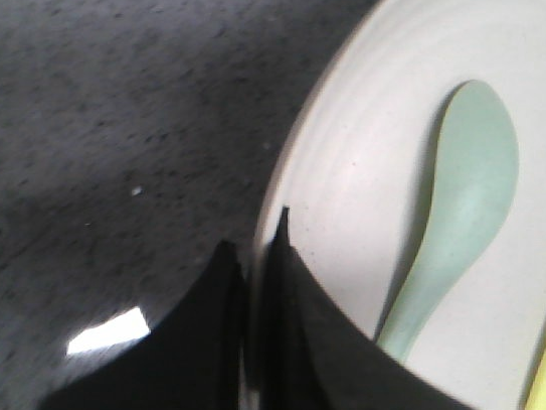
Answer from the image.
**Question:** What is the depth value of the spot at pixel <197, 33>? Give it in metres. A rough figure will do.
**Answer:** ~0.23 metres

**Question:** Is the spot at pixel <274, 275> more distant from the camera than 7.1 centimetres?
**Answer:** yes

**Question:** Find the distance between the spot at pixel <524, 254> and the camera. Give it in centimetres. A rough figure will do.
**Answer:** ~21 centimetres

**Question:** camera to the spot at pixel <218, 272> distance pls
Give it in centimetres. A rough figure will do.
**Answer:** ~11 centimetres

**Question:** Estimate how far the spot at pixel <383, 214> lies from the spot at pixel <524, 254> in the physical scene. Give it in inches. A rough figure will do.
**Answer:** ~3 inches

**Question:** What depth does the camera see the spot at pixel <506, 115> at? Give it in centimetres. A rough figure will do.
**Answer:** ~18 centimetres

